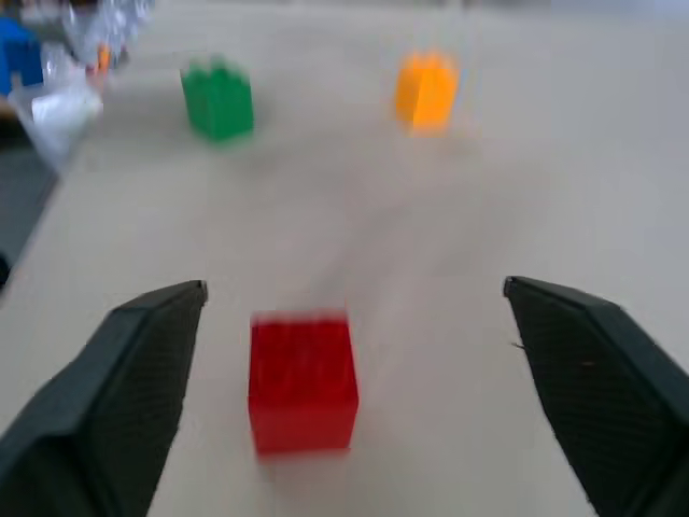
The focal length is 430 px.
### Distance from pixel (325, 399) to the red cube @ (303, 379) (centimetres)? Write unknown for anything that's not in the picture.
0.9 centimetres

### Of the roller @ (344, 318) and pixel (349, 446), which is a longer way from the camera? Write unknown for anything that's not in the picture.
unknown

### what is distance of pixel (27, 252) to the camera
Use centimetres.
20.6 centimetres

